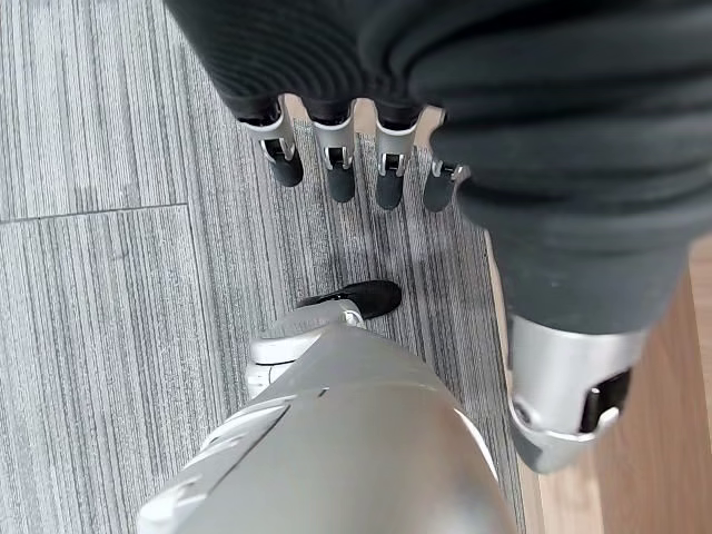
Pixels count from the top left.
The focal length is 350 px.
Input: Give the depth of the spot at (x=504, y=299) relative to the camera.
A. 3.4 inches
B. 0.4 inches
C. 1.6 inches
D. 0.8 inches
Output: A. 3.4 inches
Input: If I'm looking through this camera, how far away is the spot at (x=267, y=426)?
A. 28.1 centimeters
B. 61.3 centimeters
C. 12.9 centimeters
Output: C. 12.9 centimeters
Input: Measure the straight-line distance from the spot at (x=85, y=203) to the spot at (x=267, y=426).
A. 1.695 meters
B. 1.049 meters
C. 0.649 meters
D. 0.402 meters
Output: C. 0.649 meters
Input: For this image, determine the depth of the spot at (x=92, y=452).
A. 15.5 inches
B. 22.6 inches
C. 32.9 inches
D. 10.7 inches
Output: B. 22.6 inches
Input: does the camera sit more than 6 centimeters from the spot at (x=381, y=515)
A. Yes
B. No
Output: A. Yes
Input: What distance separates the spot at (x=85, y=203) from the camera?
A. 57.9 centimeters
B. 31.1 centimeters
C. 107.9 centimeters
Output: A. 57.9 centimeters
